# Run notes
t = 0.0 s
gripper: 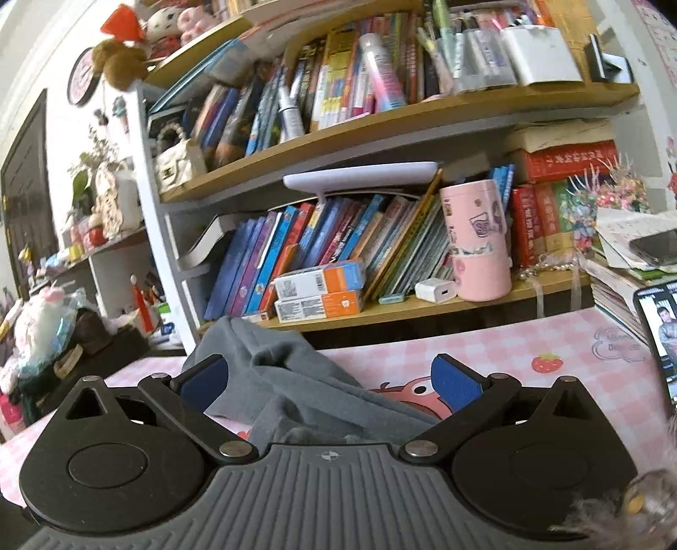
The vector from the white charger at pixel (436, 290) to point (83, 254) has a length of 38 inches.
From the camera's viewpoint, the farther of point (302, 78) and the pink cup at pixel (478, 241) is point (302, 78).
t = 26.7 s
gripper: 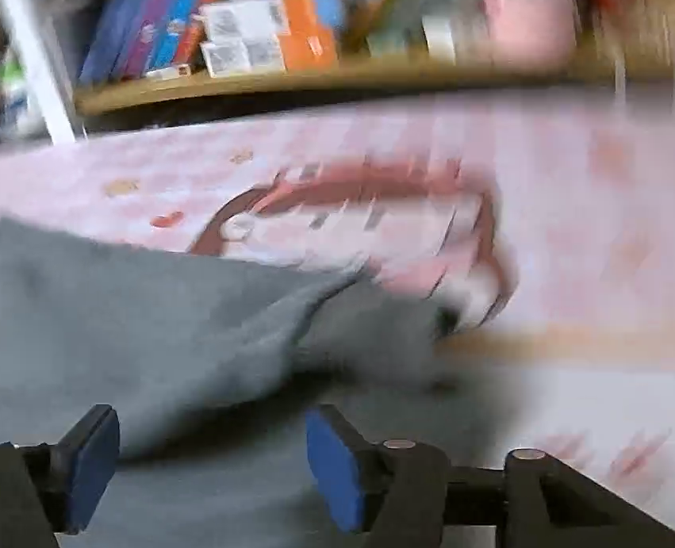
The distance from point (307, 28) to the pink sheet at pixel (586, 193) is 13 inches.
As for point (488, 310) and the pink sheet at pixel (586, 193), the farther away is the pink sheet at pixel (586, 193).
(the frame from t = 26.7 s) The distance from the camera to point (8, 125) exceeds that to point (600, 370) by 20 inches.
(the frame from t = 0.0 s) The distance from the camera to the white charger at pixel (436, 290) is 17 inches.
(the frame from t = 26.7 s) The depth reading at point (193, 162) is 20 inches.
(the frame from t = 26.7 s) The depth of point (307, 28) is 22 inches.
